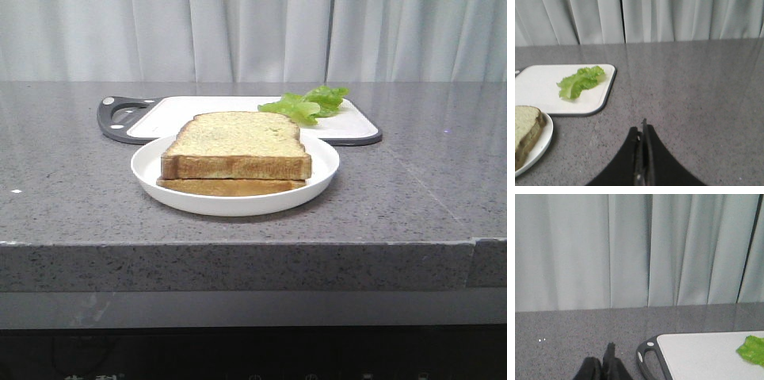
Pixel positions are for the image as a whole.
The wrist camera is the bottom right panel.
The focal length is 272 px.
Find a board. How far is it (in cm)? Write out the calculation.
Position in the image: (705, 366)
Endpoints: (641, 372), (763, 368)
Apparent size = sqrt((763 - 641)^2 + (372 - 368)^2) = 122 px
Physical size: about 24.1 cm
Distance = focal length * physical size / apparent size = 272 * 24.1 / 122 = 53.7 cm
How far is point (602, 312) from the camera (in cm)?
81.4
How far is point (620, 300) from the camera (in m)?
0.83
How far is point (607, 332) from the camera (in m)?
0.70
